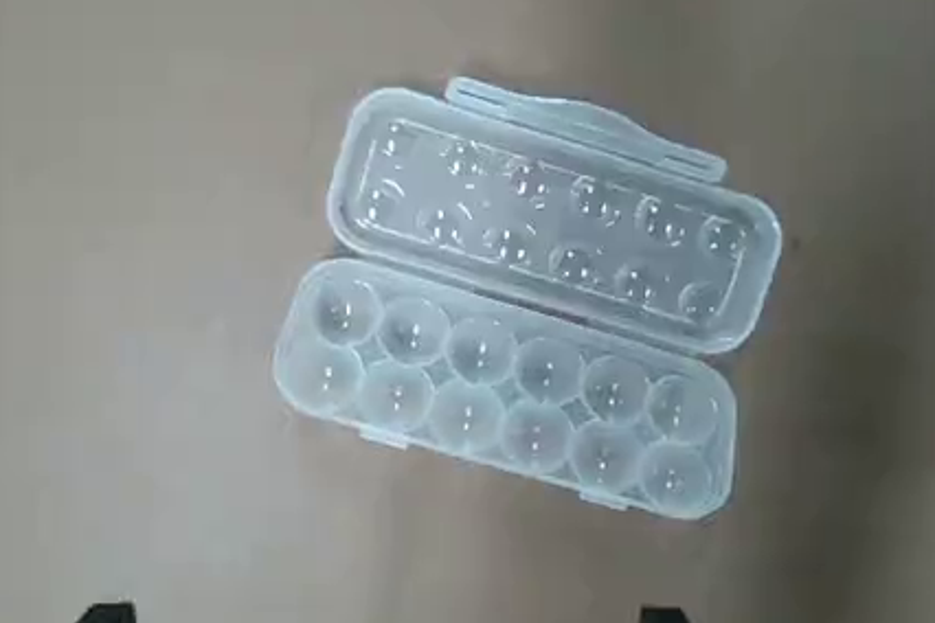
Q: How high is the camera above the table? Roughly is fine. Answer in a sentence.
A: The camera is at 590 mm.
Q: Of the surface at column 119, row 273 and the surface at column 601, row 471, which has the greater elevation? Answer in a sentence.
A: The surface at column 601, row 471 is higher.
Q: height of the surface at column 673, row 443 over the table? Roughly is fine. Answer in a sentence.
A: Its height is 26 mm.
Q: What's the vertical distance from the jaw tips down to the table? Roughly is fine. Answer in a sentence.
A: The tips are 441 mm up.
